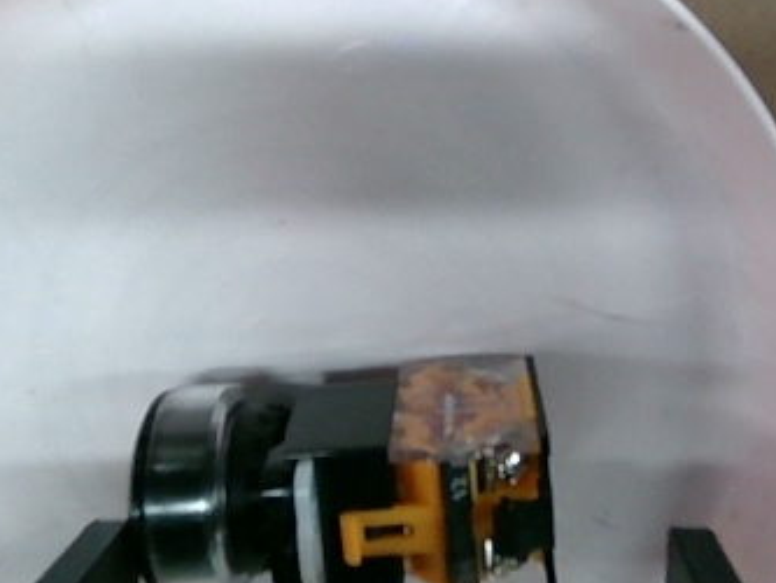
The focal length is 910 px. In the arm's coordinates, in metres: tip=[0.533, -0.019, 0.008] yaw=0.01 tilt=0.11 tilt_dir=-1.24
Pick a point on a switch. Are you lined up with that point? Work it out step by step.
Switch: at (360, 497)
Going straight down, the gripper lands at: (409, 549)
Offset right in the picture ≈ -0.006 m
Offset up in the picture ≈ 0.022 m
Picture right, in the arm's axes = (cos(yaw), sin(yaw)) = (cos(0.01), sin(0.01)) = (1.000, 0.010)
Picture up, in the arm's axes = (-sin(yaw), cos(yaw)) = (-0.010, 1.000)
Move = offset right × picture right + offset up × picture up = -0.006 × (1.000, 0.010) + 0.022 × (-0.010, 1.000) = (-0.006, 0.022) m
New position = tip + move = (0.533, -0.019) + (-0.006, 0.022) = (0.527, 0.003) m
Distance to move = √((-0.006)² + 0.022²) = 0.023 m
Lined up (within 0.02 m)? 0.023 ≥ 0.02, so no
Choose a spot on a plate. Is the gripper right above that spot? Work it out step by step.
Plate: at (278, 78)
Going straight down, the gripper lands at: (409, 549)
Offset right in the picture ≈ -0.021 m
Offset up in the picture ≈ 0.084 m
Picture right, in the arm's axes = (cos(yaw), sin(yaw)) = (cos(0.01), sin(0.01)) = (1.000, 0.010)
Picture up, in the arm's axes = (-sin(yaw), cos(yaw)) = (-0.010, 1.000)
Move = offset right × picture right + offset up × picture up = -0.021 × (1.000, 0.010) + 0.084 × (-0.010, 1.000) = (-0.022, 0.084) m
New position = tip + move = (0.533, -0.019) + (-0.022, 0.084) = (0.511, 0.065) m
Distance to move = √((-0.022)² + 0.084²) = 0.087 m
Lined up (within 0.02 m)? 0.087 ≥ 0.02, so no
